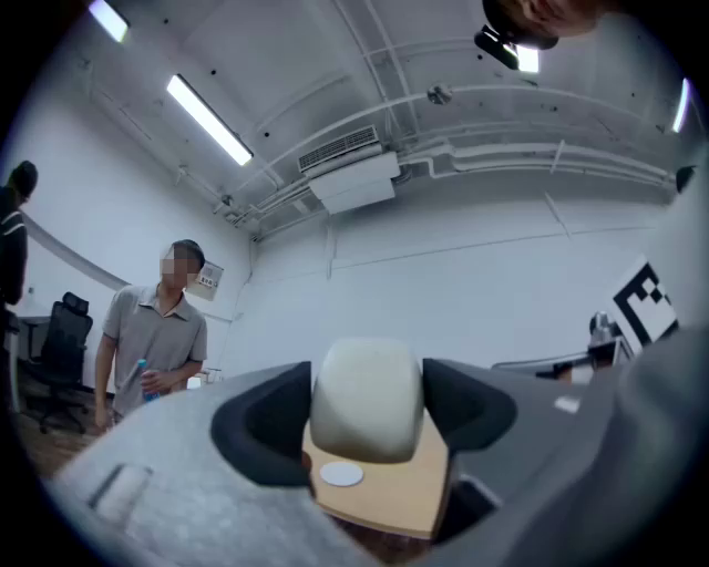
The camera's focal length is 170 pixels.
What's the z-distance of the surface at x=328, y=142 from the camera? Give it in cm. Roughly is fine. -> About 123 cm from the camera.
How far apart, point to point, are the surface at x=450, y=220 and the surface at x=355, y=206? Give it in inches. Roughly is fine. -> Around 39 in.
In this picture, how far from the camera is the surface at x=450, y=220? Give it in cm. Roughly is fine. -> That's 145 cm.
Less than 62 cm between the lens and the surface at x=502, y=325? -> No.
